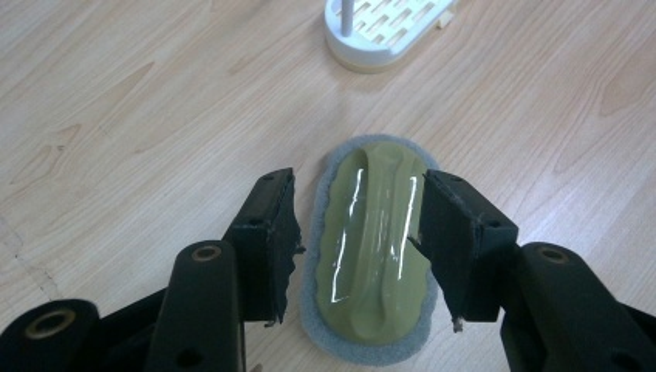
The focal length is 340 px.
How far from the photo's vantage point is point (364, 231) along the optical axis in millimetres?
178

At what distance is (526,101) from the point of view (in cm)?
24.4

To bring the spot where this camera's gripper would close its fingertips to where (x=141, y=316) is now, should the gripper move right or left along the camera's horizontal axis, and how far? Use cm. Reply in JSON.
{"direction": "left", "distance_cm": 4.7}

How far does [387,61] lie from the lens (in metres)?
0.245

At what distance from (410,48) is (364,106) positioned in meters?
0.061

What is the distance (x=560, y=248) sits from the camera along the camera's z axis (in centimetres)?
7.1

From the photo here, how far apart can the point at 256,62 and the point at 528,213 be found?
0.226m

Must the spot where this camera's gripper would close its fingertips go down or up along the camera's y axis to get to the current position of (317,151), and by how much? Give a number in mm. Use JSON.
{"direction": "up", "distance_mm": 33}

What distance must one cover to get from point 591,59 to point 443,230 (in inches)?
10.06

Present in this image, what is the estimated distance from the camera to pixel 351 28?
231mm

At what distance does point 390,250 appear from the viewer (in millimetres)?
176

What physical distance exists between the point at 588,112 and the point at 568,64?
4.1cm

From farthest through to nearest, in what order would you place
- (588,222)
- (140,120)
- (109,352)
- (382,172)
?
(140,120) → (588,222) → (382,172) → (109,352)

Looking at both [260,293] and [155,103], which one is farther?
[155,103]

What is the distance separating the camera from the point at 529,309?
0.063 meters

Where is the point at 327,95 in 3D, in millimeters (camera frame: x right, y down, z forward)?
(-1, -68, 253)

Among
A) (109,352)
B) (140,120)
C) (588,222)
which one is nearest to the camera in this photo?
(109,352)

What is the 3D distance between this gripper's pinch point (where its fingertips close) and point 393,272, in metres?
0.076

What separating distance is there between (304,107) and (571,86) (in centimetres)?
19.8

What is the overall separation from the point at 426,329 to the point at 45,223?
265 millimetres

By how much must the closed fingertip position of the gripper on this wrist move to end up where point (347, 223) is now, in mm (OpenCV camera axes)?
(1, 13, 73)

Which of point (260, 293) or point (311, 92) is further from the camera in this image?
point (311, 92)

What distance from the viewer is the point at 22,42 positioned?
0.910ft

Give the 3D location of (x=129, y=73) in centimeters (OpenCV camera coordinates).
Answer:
(-15.9, -9.0, 26.6)

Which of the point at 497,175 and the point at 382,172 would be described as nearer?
the point at 382,172

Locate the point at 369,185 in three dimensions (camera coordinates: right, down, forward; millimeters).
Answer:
(22, -1, 184)

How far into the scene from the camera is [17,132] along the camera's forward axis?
256 mm
